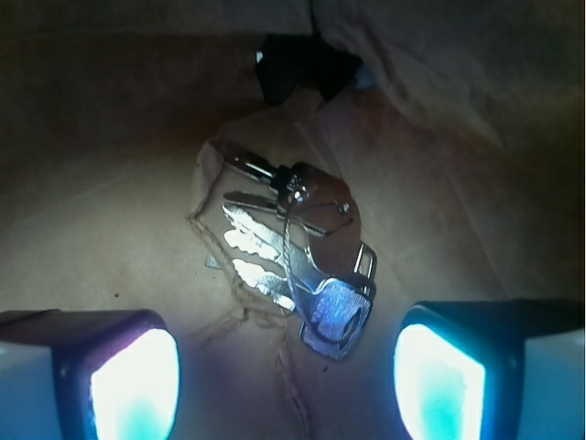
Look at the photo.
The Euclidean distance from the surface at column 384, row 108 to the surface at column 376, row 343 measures 3.2 inches.
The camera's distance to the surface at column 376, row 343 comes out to 4.1 inches.
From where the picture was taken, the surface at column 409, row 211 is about 4.3 inches away.
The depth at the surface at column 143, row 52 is 3.9 inches.
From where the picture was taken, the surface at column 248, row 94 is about 4.6 inches away.
